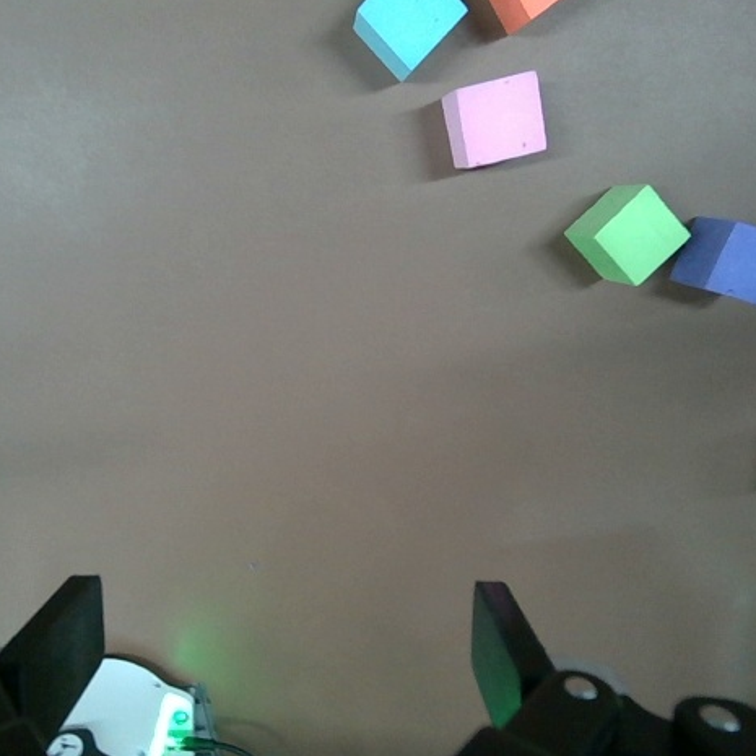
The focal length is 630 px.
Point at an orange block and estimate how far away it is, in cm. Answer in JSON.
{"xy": [524, 5], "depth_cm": 47.0}
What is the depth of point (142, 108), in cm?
53.6
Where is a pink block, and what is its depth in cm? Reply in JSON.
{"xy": [495, 116], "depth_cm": 49.2}
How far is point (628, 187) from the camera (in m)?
0.535
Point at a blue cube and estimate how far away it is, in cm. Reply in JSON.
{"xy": [737, 260], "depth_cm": 53.1}
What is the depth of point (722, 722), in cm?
9.4
